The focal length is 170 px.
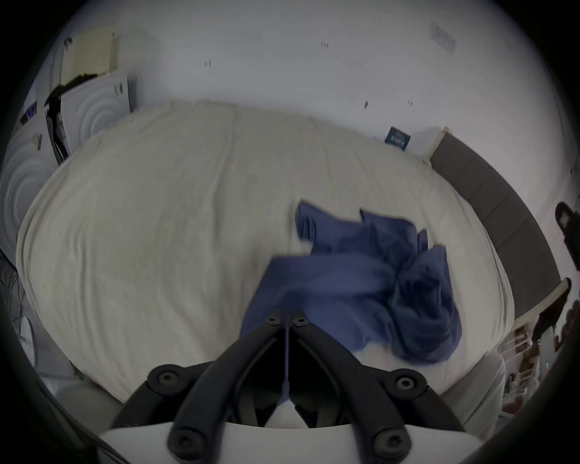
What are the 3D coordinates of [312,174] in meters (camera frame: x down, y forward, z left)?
(-0.131, 0.371, -0.050)

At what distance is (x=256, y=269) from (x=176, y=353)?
0.139m

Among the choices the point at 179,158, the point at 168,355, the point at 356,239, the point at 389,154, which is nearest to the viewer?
the point at 168,355

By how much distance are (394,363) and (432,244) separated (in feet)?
1.011

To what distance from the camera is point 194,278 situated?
18.0 centimetres

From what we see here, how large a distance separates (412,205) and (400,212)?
0.093 m

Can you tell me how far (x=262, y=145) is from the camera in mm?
409

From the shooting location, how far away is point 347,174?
0.412 metres

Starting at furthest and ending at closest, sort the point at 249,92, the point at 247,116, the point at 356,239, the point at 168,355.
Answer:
the point at 249,92
the point at 247,116
the point at 356,239
the point at 168,355

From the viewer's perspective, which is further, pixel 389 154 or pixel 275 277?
pixel 389 154

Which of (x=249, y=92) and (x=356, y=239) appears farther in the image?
(x=249, y=92)

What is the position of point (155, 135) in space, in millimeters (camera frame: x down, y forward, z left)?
(-305, 372, 424)

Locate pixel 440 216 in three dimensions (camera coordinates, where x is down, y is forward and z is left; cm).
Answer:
(-5.4, 42.5, -49.4)

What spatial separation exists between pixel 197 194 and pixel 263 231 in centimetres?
13.6

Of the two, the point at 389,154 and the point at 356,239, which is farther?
the point at 389,154

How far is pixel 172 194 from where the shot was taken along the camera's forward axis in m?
0.246

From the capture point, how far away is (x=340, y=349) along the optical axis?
63 mm

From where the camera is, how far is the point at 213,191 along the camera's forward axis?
10.63 inches

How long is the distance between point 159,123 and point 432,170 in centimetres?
143.6

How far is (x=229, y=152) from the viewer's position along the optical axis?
0.355 metres

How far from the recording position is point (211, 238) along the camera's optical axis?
0.715 ft

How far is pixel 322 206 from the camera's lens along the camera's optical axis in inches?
12.27

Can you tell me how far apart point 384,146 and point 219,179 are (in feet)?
2.980
